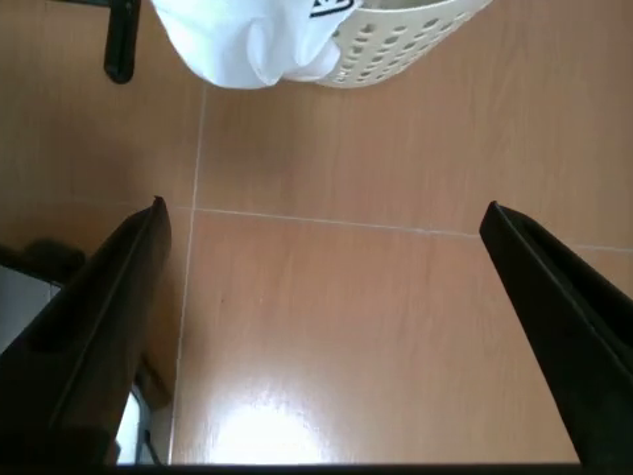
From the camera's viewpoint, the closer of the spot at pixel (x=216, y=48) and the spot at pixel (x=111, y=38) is the spot at pixel (x=216, y=48).
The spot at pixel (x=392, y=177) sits 73.9 cm from the camera.
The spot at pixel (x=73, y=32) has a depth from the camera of 69.1 cm.
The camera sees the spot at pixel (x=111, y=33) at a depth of 67.4 cm.
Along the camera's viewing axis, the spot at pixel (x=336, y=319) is 73.1 cm out.
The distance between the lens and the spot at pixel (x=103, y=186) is 69.8 cm.
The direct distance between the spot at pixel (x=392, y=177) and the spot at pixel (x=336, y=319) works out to 26.3 cm.
